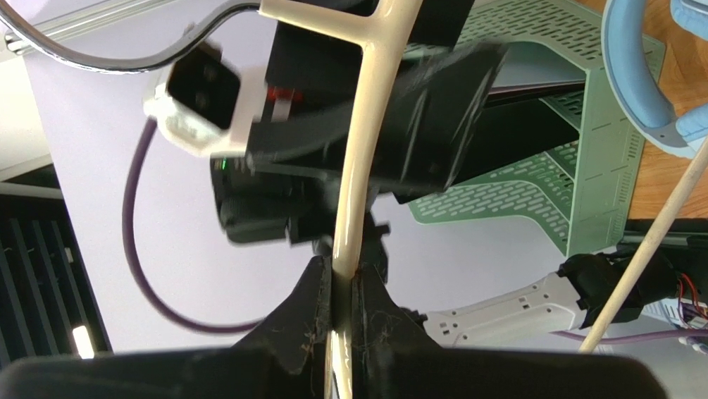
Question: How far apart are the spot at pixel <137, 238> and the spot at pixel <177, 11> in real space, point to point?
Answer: approx. 472 mm

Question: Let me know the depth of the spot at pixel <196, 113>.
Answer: approx. 237 mm

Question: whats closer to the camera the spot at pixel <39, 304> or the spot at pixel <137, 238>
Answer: the spot at pixel <137, 238>

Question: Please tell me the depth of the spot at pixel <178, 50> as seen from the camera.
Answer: approx. 232 mm

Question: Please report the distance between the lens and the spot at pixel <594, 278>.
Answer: approx. 562 mm

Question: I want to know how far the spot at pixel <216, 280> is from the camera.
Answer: approx. 900 mm

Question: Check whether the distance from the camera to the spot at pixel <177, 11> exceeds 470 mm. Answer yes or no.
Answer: yes

